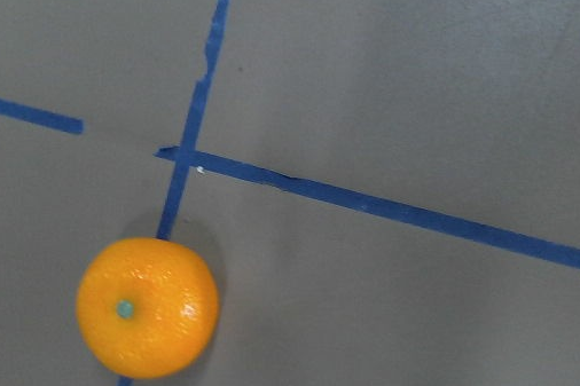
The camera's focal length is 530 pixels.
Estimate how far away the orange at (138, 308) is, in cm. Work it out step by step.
Real size: about 7.4 cm
Edges: (77, 308), (218, 308)
Apparent size = 218 - 77 = 141 px
Distance = focal length * real size / apparent size = 530 * 7.4 / 141 = 27.8 cm
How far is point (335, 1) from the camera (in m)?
0.300
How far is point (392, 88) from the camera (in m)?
0.293
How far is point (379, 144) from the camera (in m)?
0.294
